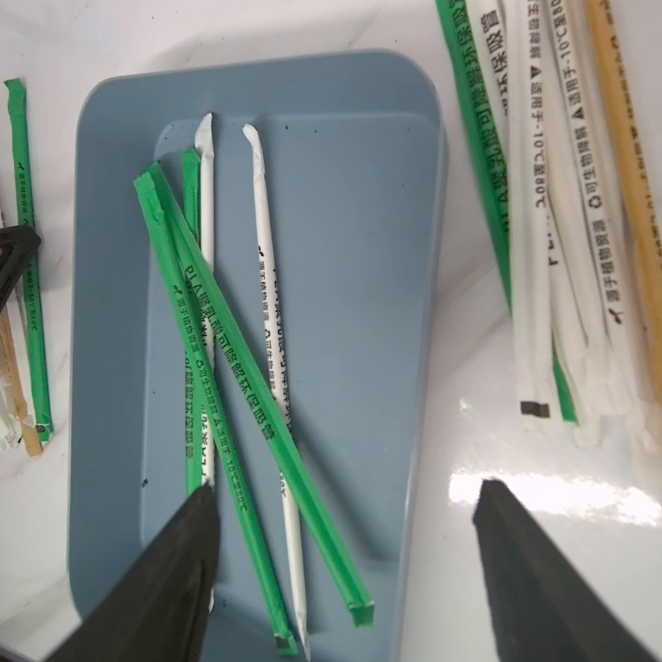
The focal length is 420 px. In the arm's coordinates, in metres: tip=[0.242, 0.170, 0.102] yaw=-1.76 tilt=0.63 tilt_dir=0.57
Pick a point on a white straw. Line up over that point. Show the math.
White straw: at (277, 361)
Where the gripper would land: (449, 409)
Offset right in the picture ≈ -0.081 m
Offset up in the picture ≈ 0.013 m
Picture right, in the arm's axes = (cos(yaw), sin(yaw)) = (cos(-1.76), sin(-1.76)) = (-0.188, -0.982)
Picture up, in the arm's axes = (-sin(yaw), cos(yaw)) = (0.982, -0.188)
Move = offset right × picture right + offset up × picture up = -0.081 × (-0.188, -0.982) + 0.013 × (0.982, -0.188) = (0.028, 0.077) m
Goal = tip + move = (0.242, 0.170) + (0.028, 0.077) = (0.270, 0.247) m
Distance to move = √(0.028² + 0.077²) = 0.082 m
Lined up to begin with (within 0.02 m)? 0.082 ≥ 0.02, so no
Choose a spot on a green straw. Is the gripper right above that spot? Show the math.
Green straw: at (239, 358)
Where the gripper would land: (449, 409)
Offset right in the picture ≈ -0.099 m
Offset up in the picture ≈ 0.014 m
Picture right, in the arm's axes = (cos(yaw), sin(yaw)) = (cos(-1.76), sin(-1.76)) = (-0.188, -0.982)
Picture up, in the arm's axes = (-sin(yaw), cos(yaw)) = (0.982, -0.188)
Move = offset right × picture right + offset up × picture up = -0.099 × (-0.188, -0.982) + 0.014 × (0.982, -0.188) = (0.032, 0.095) m
Goal = tip + move = (0.242, 0.170) + (0.032, 0.095) = (0.274, 0.265) m
Distance to move = √(0.032² + 0.095²) = 0.100 m
Lined up (within 0.02 m)? 0.100 ≥ 0.02, so no
